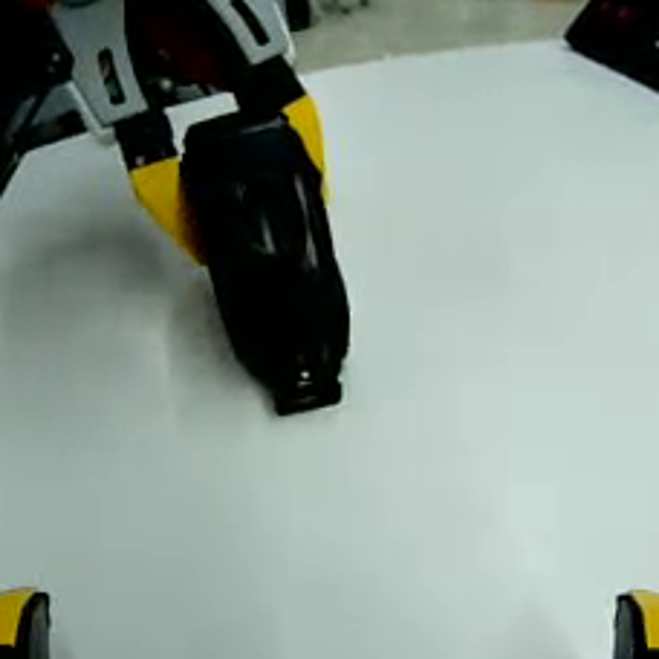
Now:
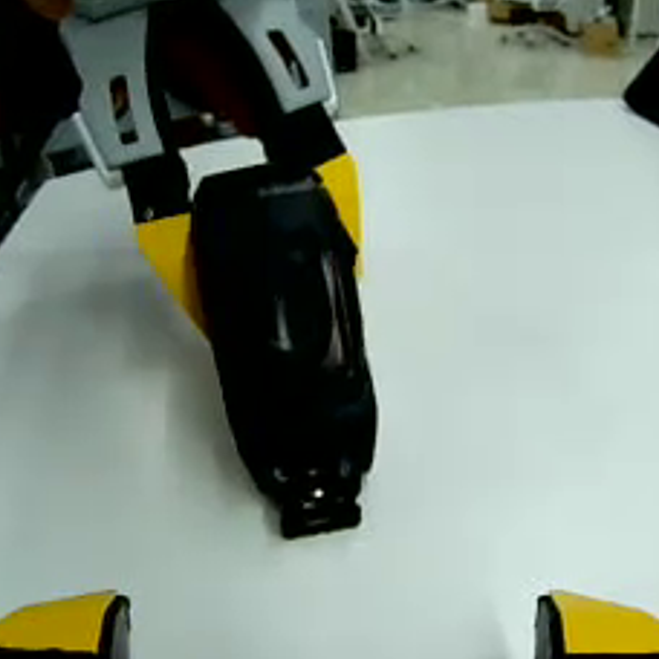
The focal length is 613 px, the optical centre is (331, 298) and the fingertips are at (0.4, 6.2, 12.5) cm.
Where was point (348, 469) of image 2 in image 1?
[328, 353]
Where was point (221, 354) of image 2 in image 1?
[214, 268]
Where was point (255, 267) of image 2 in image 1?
[239, 193]
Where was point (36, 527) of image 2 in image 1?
[60, 444]
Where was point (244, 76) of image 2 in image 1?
[212, 40]
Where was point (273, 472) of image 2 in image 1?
[264, 361]
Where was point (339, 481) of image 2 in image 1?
[322, 364]
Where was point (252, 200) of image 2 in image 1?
[231, 140]
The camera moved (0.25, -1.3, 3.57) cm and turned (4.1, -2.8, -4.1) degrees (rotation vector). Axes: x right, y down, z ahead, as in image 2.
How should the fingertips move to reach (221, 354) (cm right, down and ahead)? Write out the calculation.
Same point in image 1: (214, 268)
Lens distortion: small
With the camera's turn undone = (214, 268) rotated by (-4.1, 2.8, 4.1) degrees = (246, 305)
Parallax in y = 305 - 354 = -49 px
Pixels from centre = 305 - 298 = 7 px
Depth = (focal length · move down - pixels from centre · move ahead) / parallax = (613 · (-1.3) - 7 · 3.57) / (-49) = (-796.9 - 24.99) / (-49) = -821.89 / (-49) = 16.8 cm
Right of the camera = (x - centre x) · depth / focal length = (221 - 331) · 16.8 / 613 = -3.0 cm
Down from the camera = (y - centre y) · depth / focal length = (354 - 298) · 16.8 / 613 = 1.5 cm
Offset = (right, down, depth) - fingertips = (-3.0, 1.5, 16.8) - (0.4, 6.2, 12.5) = (-3.4, -4.7, 4.3) cm
Between the fingers? no
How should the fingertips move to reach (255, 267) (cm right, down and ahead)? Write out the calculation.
Same point in image 1: (239, 193)
Lens distortion: small
With the camera's turn undone = (239, 193) rotated by (-4.1, 2.8, 4.1) degrees = (276, 233)
Parallax in y = 233 - 267 = -34 px
Pixels from centre = 233 - 298 = -65 px
Depth = (focal length · move down - pixels from centre · move ahead) / parallax = (613 · (-1.3) - (-65) · 3.57) / (-34) = (-796.9 - (-232.05)) / (-34) = -564.85 / (-34) = 16.6 cm
Right of the camera = (x - centre x) · depth / focal length = (255 - 331) · 16.6 / 613 = -2.1 cm
Down from the camera = (y - centre y) · depth / focal length = (267 - 298) · 16.6 / 613 = -0.8 cm
Offset = (right, down, depth) - fingertips = (-2.1, -0.8, 16.6) - (0.4, 6.2, 12.5) = (-2.5, -7.0, 4.1) cm
Between the fingers? no
